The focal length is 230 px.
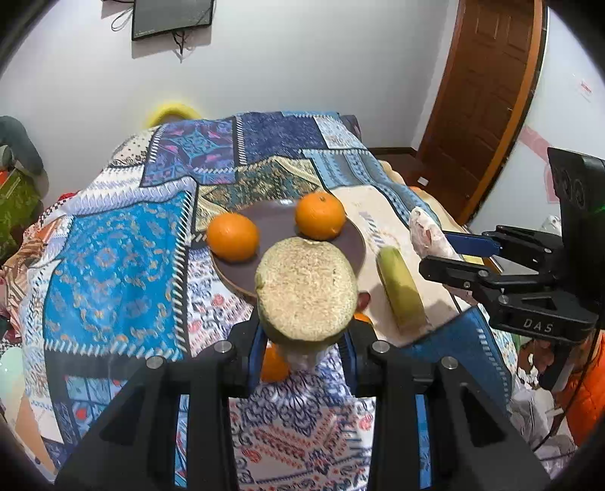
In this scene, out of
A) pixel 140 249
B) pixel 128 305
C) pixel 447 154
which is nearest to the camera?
pixel 128 305

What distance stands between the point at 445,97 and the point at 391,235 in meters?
2.031

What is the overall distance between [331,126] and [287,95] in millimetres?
873

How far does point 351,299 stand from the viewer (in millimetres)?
72

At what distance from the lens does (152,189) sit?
34.2cm

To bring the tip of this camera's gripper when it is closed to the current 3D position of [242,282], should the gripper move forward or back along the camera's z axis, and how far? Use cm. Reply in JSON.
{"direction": "forward", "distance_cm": 11.0}

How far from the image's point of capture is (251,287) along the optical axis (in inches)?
9.18

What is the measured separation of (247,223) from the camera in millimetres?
260

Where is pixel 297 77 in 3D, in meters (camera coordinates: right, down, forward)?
(-0.038, -0.979, 1.124)

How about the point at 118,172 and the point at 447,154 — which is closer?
the point at 118,172

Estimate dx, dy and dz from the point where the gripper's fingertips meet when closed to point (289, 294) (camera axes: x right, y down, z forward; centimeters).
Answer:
(-0.4, -1.9, -6.1)

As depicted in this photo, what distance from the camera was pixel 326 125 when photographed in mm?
554

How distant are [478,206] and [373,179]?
3.511ft

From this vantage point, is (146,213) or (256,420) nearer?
(256,420)

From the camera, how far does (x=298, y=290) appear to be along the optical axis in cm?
7.0

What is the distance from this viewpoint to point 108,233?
24.8 centimetres

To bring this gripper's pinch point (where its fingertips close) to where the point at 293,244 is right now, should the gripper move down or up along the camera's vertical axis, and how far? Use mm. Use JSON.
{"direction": "up", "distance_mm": 34}

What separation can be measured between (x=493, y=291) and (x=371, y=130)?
6.221 feet

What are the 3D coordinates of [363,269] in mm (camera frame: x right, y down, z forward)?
(77, 33, 293)

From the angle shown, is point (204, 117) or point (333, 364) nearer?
point (333, 364)

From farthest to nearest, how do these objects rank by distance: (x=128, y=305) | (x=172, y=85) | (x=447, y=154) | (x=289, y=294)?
(x=447, y=154) → (x=172, y=85) → (x=128, y=305) → (x=289, y=294)

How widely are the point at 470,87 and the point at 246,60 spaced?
1.722m

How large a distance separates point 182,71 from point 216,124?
0.747 meters

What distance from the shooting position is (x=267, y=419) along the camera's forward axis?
6.28 inches

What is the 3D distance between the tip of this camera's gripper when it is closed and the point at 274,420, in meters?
0.126

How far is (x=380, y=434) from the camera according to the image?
4.2cm

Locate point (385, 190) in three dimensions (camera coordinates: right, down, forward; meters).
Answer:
(0.155, -0.100, 0.416)
